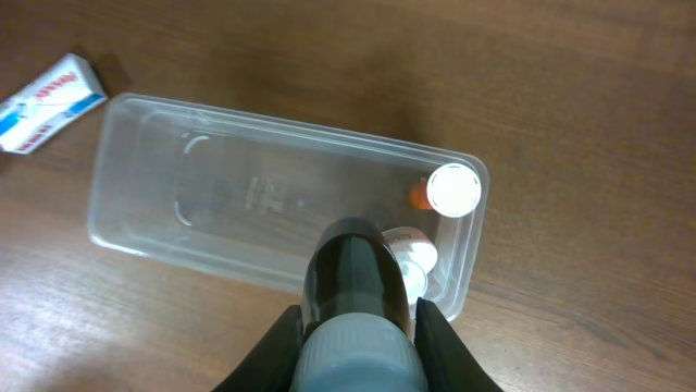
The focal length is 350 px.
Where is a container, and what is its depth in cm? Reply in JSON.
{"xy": [225, 184], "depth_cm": 39.1}
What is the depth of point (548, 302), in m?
0.358
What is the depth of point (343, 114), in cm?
38.2
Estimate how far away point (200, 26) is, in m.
0.400
